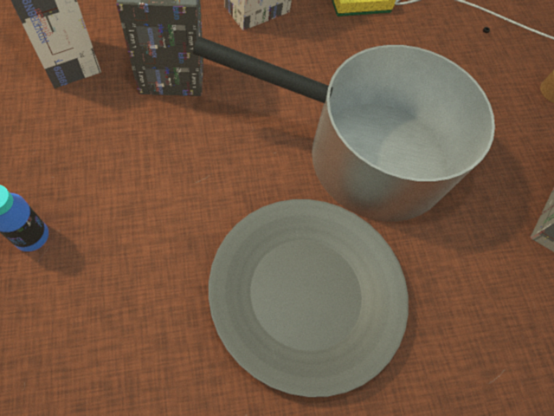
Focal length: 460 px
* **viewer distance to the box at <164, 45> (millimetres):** 578
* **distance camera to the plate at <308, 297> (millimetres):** 553
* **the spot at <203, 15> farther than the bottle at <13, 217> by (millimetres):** 269
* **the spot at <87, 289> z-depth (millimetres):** 530
